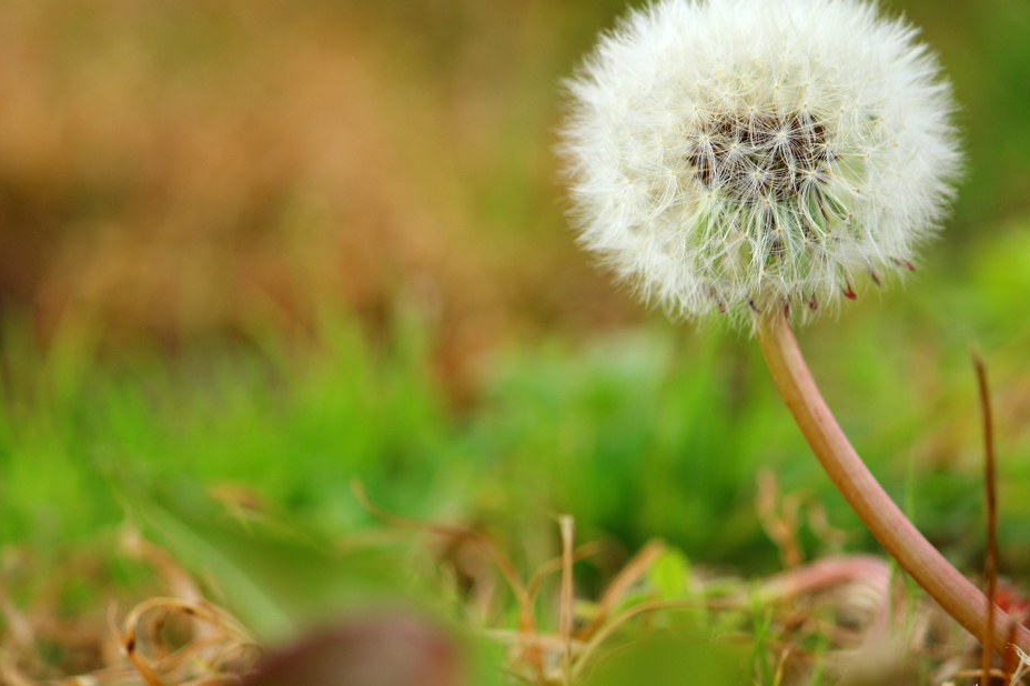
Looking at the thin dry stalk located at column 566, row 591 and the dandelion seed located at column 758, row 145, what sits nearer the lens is the dandelion seed.
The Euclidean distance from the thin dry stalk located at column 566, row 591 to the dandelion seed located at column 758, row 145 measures 5.7 centimeters.
